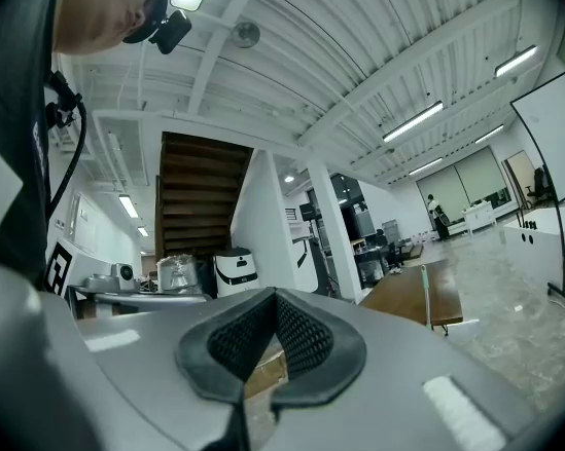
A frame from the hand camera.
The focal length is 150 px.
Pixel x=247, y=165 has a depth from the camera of 227.0 cm.
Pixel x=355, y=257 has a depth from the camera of 260.0 cm.
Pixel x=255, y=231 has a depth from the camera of 242.0 cm.
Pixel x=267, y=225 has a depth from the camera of 215.6 cm.
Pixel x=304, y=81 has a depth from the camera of 130.7 cm.
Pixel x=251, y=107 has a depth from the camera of 153.0 cm.
